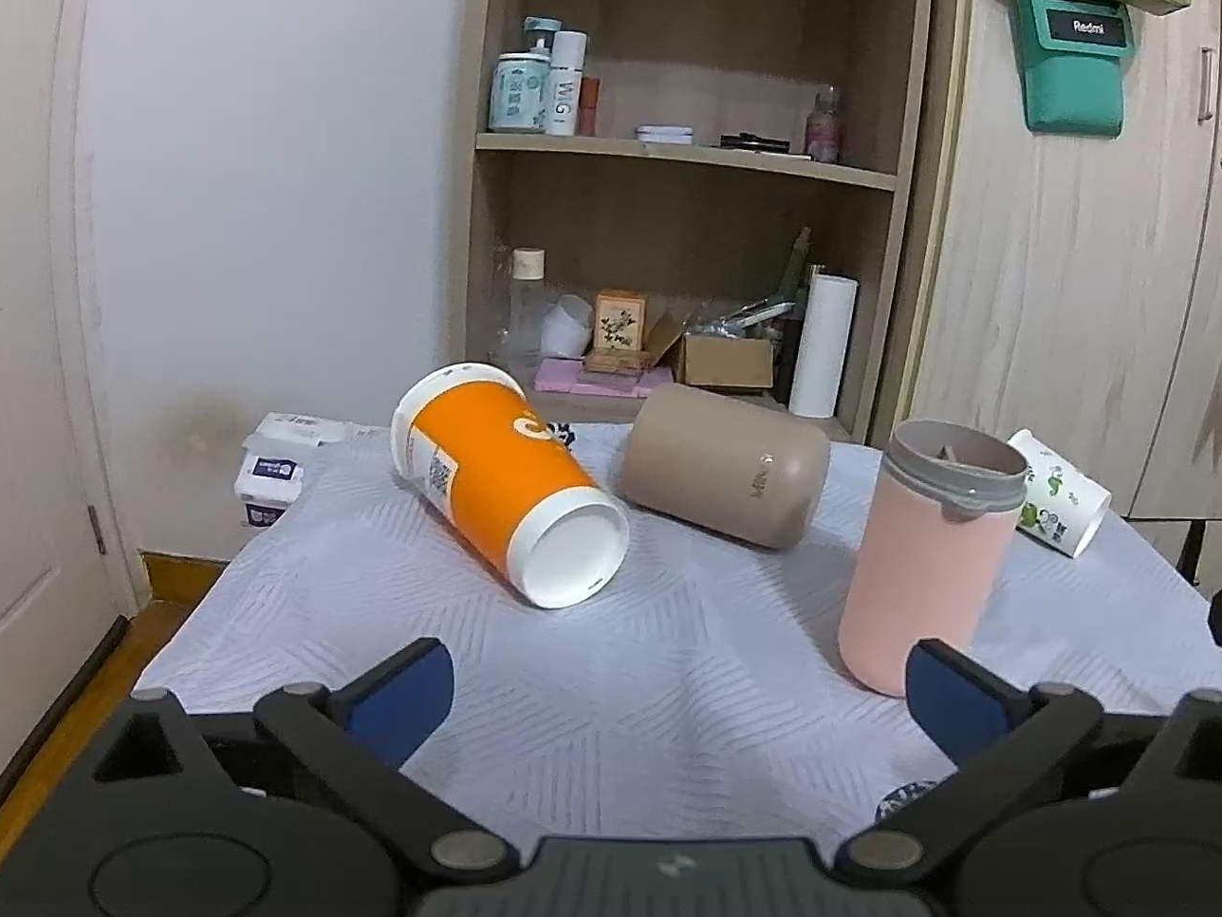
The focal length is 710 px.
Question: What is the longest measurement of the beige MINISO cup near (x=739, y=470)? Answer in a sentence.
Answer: The overall length of the beige MINISO cup near (x=739, y=470) works out to 10.8 cm.

